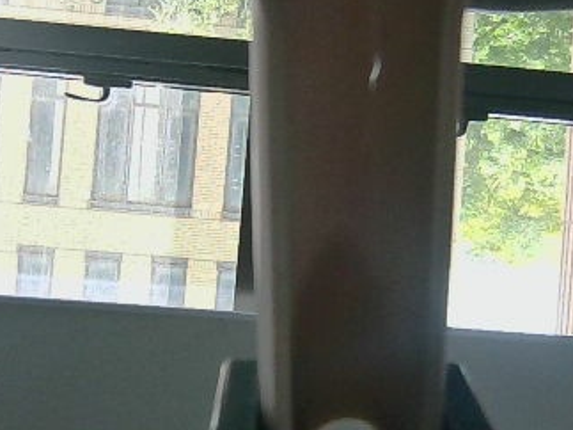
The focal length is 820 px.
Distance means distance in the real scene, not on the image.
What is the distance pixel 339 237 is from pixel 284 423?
0.103ft

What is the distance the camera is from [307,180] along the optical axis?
120 mm

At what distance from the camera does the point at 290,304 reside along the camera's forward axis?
124 millimetres

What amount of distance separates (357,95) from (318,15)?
12 millimetres

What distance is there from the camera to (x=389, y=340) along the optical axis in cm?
12.5

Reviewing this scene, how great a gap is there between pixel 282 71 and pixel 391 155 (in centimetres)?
2.0

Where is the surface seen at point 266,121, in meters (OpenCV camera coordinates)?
(-0.003, -0.014, 0.119)

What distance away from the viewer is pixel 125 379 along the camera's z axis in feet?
5.91

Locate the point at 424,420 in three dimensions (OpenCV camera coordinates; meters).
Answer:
(0.022, 0.032, 0.129)

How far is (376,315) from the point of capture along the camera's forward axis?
0.408ft

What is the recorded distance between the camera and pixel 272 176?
12.1 centimetres

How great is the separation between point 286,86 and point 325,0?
0.01 metres

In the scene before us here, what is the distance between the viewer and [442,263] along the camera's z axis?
0.406 ft

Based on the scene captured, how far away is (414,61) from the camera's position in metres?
0.12

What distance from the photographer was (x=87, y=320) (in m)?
1.84

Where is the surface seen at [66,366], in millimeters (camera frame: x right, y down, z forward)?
(-493, 340, 1843)
